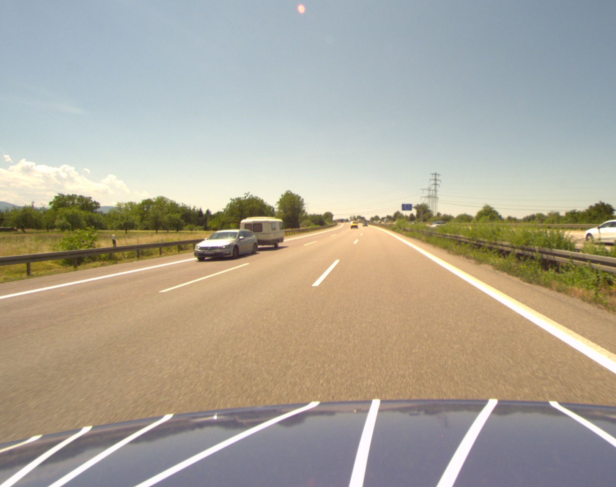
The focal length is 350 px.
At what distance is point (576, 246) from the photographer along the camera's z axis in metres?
7.99

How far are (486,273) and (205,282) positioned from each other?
8471 millimetres

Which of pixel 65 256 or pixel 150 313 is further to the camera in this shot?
pixel 65 256

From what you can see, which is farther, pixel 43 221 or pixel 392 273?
pixel 43 221

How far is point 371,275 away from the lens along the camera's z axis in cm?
1060

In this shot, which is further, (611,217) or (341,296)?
(611,217)

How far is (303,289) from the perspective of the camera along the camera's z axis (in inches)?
355

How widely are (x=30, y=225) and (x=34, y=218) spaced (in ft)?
5.78

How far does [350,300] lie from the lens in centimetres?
739

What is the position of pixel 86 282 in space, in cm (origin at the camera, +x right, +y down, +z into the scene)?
(-708, 124, 1336)

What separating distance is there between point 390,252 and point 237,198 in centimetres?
5699

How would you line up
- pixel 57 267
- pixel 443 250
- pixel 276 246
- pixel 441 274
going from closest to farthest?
1. pixel 441 274
2. pixel 443 250
3. pixel 57 267
4. pixel 276 246

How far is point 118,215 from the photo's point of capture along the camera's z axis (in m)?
83.4

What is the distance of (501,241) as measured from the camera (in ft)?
35.7

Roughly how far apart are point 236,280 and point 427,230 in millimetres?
22662

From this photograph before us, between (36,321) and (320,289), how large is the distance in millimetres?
5554

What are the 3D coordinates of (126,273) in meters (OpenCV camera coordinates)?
(-6.78, 1.12, 15.29)

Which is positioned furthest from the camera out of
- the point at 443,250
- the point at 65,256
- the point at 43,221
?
the point at 43,221

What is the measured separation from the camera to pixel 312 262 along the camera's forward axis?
15.2 metres

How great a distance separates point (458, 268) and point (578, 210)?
136 ft

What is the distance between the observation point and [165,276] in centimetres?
1346

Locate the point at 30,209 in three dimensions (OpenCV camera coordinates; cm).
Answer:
(-5909, -779, 9013)

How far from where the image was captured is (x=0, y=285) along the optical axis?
1337 cm
